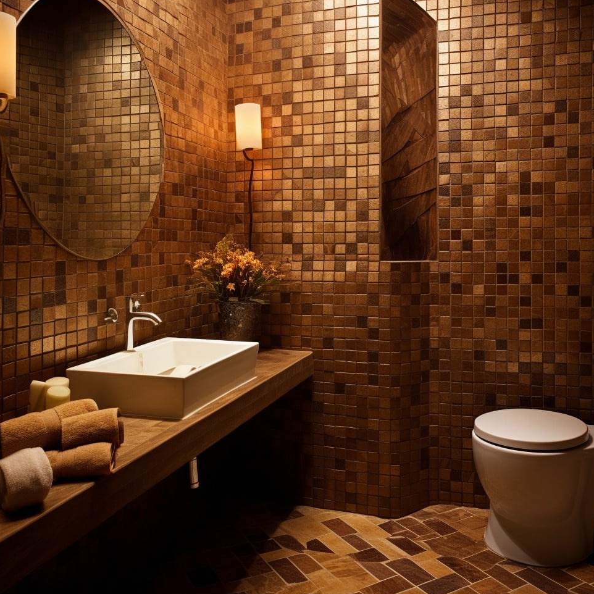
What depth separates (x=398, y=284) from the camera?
8.83 ft

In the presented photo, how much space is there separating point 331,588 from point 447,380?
1.10 m

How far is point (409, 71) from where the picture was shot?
284 centimetres

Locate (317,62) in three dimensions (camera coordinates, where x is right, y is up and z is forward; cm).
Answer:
(9, 110, 275)

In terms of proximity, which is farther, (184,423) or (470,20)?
(470,20)

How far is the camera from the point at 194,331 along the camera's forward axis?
271 centimetres

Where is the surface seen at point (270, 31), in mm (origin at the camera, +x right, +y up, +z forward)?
(-127, 1283, 2833)

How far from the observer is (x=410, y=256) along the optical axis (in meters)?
2.87

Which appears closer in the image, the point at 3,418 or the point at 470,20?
the point at 3,418

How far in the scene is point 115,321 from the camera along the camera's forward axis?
2.09m

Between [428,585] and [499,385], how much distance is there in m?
0.98

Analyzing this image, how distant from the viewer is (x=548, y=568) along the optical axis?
231 centimetres

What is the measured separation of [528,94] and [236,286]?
1.58 metres

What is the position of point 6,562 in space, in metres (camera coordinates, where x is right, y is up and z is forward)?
(-0.52, -0.47, 1.05)

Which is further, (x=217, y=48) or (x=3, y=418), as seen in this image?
(x=217, y=48)

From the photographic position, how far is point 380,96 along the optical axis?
8.70 feet

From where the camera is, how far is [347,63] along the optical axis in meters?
2.70

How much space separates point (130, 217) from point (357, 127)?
3.76 feet

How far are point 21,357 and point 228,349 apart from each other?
0.77 meters

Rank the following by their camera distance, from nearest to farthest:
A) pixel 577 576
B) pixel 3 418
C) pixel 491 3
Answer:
1. pixel 3 418
2. pixel 577 576
3. pixel 491 3

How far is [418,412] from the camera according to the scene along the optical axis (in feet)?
9.16

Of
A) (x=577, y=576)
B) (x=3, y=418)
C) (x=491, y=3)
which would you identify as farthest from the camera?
(x=491, y=3)

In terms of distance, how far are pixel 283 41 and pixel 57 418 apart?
2.14 meters
